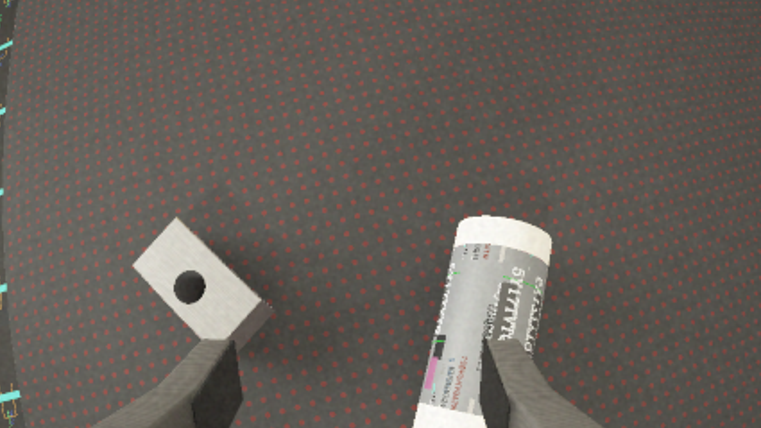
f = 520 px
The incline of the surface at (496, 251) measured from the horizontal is 16 deg.
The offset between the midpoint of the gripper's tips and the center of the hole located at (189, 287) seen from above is 4 inches.
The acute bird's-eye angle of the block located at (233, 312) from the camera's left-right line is 41 deg.
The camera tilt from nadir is 19 deg.
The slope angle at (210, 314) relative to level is 0 deg.
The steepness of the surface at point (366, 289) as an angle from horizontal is 0 deg.
